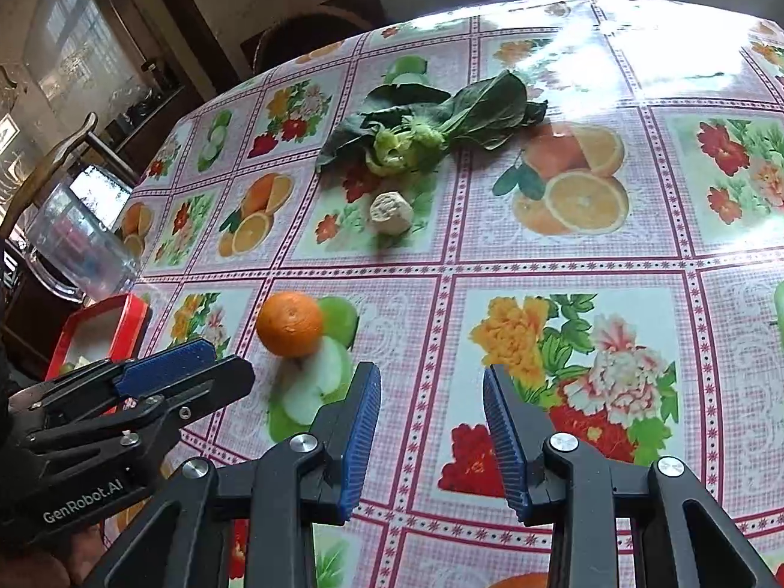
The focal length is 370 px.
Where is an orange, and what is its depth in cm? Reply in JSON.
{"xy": [289, 324], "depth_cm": 17.0}
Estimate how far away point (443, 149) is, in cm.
23.7
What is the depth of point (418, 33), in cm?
31.4
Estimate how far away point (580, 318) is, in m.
0.152
